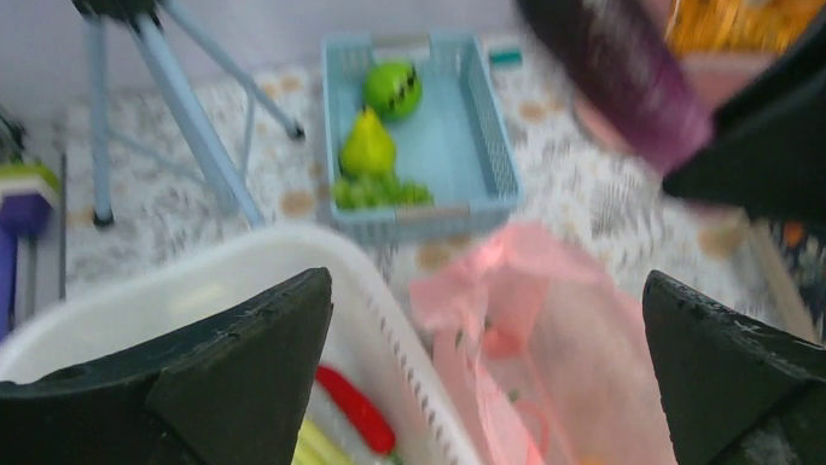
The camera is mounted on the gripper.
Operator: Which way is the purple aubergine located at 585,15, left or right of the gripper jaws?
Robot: right
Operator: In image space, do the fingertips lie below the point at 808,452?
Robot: no
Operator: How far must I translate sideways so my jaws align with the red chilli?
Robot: left by 13.0 centimetres
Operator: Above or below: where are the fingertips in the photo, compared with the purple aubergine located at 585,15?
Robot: below
